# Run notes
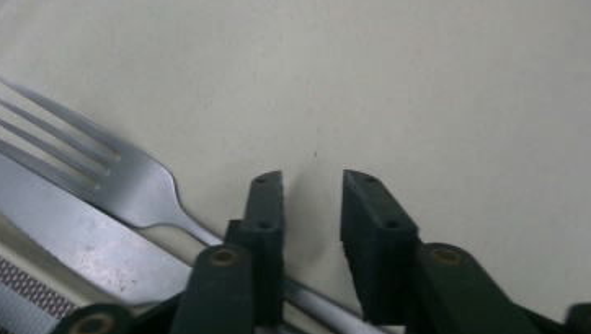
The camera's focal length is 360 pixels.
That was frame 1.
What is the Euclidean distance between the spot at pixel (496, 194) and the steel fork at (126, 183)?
5.2 inches
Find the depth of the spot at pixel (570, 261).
5.0 inches
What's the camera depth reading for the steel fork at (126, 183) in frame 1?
4.9 inches
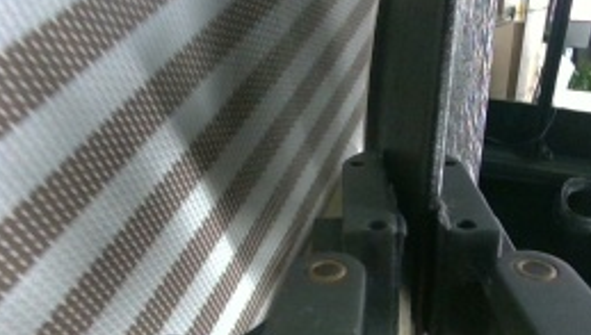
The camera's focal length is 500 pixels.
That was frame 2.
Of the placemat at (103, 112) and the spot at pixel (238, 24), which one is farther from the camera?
The spot at pixel (238, 24)
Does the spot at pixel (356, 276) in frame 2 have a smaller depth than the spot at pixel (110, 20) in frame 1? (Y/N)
Y
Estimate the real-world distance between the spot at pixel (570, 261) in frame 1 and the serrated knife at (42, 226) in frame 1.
7.2 inches
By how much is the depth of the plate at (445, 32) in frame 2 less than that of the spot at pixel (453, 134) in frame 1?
1.9 inches
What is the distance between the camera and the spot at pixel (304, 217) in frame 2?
8.4 inches
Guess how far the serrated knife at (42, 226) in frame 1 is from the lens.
4.6 inches
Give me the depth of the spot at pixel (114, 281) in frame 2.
4.7 inches
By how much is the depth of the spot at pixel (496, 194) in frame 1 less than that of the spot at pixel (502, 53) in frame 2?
64.0 inches
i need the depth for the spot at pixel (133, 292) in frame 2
5.0 inches
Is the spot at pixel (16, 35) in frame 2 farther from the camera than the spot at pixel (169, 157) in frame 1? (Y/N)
N
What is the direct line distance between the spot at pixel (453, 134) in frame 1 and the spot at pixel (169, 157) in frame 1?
4.1 inches
